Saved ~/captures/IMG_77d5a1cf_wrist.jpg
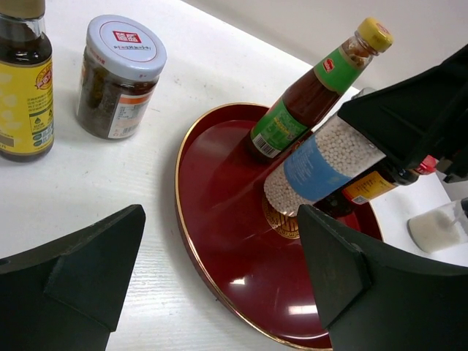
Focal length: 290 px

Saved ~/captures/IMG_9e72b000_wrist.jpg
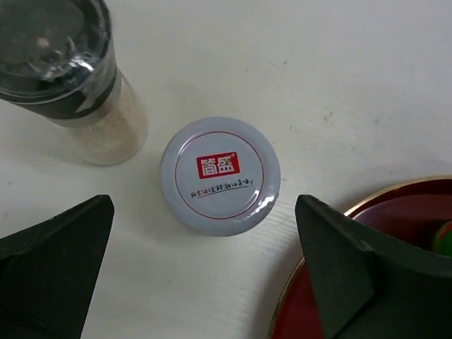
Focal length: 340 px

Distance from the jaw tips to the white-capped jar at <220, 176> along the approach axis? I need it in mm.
Around 20 millimeters.
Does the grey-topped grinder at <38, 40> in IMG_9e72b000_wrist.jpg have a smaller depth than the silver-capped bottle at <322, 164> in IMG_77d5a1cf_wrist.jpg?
Yes.
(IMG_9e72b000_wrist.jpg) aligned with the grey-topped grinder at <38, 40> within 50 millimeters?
No.
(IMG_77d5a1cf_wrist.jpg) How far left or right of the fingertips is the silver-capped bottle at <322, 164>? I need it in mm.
Right 95 millimeters.
